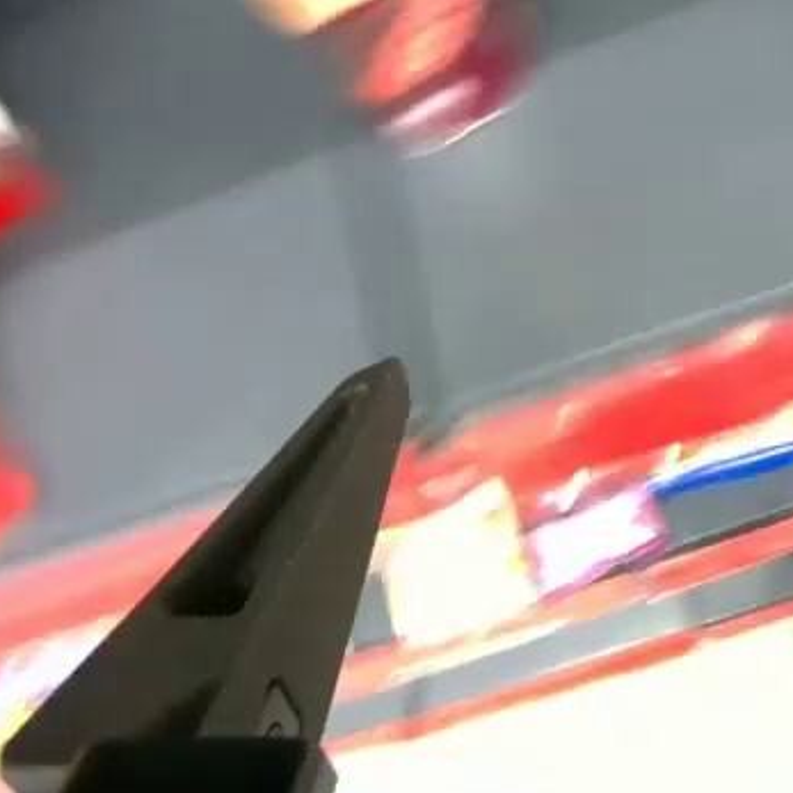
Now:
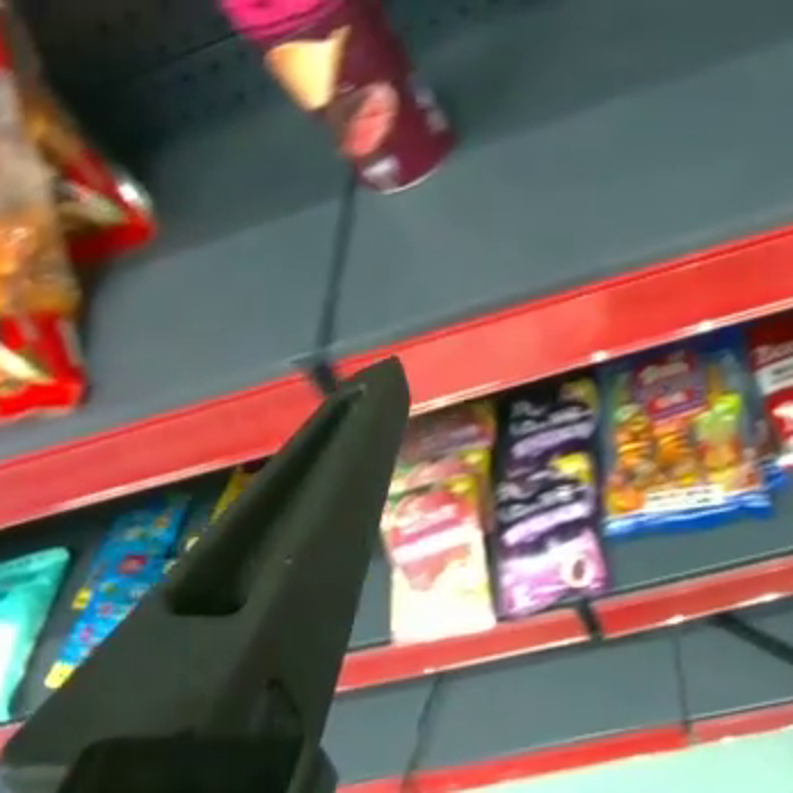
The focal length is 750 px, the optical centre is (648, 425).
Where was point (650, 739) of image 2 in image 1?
[656, 649]
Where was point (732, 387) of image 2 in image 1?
hidden
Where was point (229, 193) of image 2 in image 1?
[119, 138]
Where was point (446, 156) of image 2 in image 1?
[513, 81]
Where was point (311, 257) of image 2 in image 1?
[327, 261]
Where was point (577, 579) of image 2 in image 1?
[622, 548]
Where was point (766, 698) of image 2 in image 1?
[772, 592]
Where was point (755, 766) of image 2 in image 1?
[760, 653]
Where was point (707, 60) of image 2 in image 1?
out of view
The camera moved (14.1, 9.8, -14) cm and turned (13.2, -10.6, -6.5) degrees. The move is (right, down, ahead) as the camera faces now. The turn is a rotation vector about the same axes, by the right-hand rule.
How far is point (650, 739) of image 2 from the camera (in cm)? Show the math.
Match in image 1: (656, 649)
Lens distortion: small
Without the rotation = (656, 649) rotated by (-13.2, 10.6, 6.5) degrees = (766, 869)
Parallax in y = 869 - 739 = 130 px
Pixels from centre = 869 - 425 = 444 px
Depth = (focal length * move down - pixels from centre * move ahead) / parallax = (750 * 9.8 - 444 * (-14)) / 130 = (7350 - (-6216)) / 130 = 13566 / 130 = 104.4 cm
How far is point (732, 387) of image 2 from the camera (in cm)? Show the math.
Match in image 1: hidden, so can't triangulate
Depth by eye ≈ 76.6 cm
